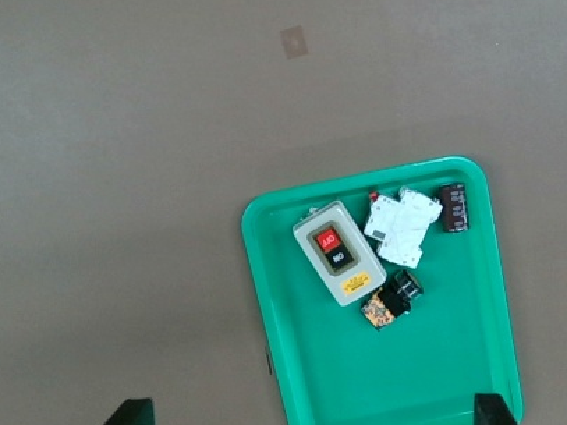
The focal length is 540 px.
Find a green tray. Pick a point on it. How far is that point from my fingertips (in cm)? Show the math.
Where the fingertips would meet: at (317, 406), depth ≈ 16.4 cm
Green tray: at (372, 397), depth ≈ 63.3 cm
Ahead = object depth - fingertip depth = 63.3 - 16.4 = 46.9 cm
Right of the fingertips ≈ 3.5 cm
Down from the fingertips ≈ 16.7 cm
Straight-line distance = √(ahead² + right² + down²) = √(46.9² + 3.5² + 16.7²) = 49.9 cm
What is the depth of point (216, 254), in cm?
60.2
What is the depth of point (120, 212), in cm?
59.1
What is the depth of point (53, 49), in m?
0.562
